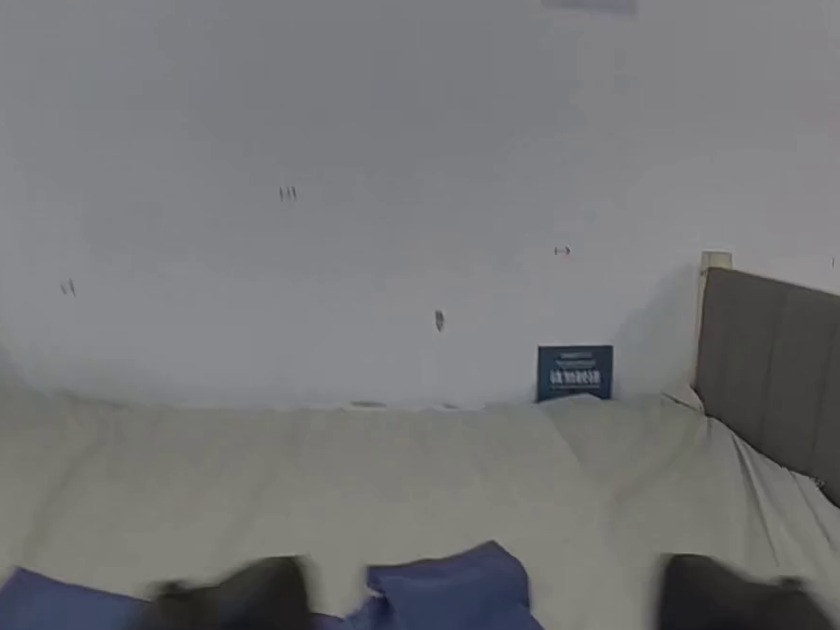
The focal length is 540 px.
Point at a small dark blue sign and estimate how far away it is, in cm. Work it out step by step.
Pixel: (584, 366)
Edge pixels: (538, 374), (612, 371)
Apparent size = sqrt((612 - 538)^2 + (374 - 371)^2) = 74 px
True size ≈ 17.4 cm
Depth = focal length * true size / apparent size = 540 * 17.4 / 74 = 127.0 cm
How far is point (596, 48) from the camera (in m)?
1.09
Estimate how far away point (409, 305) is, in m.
1.17
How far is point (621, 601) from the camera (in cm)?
50.9
